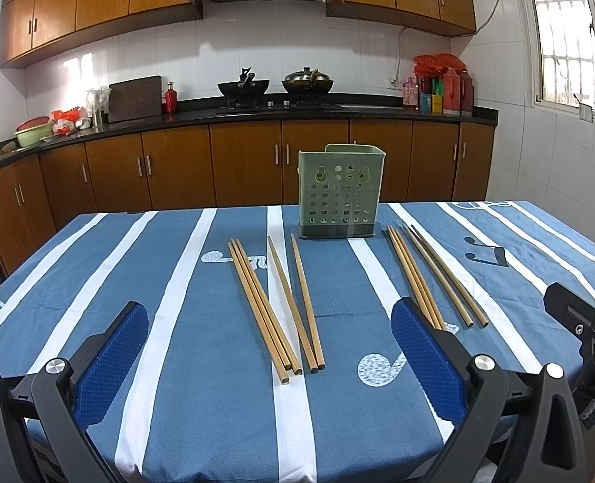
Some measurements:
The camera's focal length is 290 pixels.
**Question:** Find the distance between the spot at 396,298 and the camera. I need it in metres. Round it.
**Answer:** 0.35 meters or so.

**Question:** Between the green perforated utensil holder @ 340,193 and the stove @ 277,104, which is further from where the shot was taken?
**Answer:** Probably the stove.

**Question:** What depth does the camera see the blue striped table @ 157,290 at in metres? Round it.
**Answer:** Around 0.35 meters.

**Question:** Relative to the camera, is the spot at 178,428 nearer than the spot at 191,381?
**Answer:** Yes

**Question:** Give me the range from the camera to the spot at 305,86. I need it in metres. Round it.
**Answer:** Approximately 1.57 meters.

**Question:** how far away is the spot at 418,402 from the camera in this shot
I need it in metres. Round it.
**Answer:** Close to 0.21 meters.

**Question:** How far does the spot at 387,145 lie from the point of view of this shot in metres? Round it.
**Answer:** I'd estimate 1.61 meters.

**Question:** I want to know how far the spot at 387,145 is from the green perforated utensil holder @ 340,193. I need it in metres. Round it.
**Answer:** The distance is about 1.34 meters.

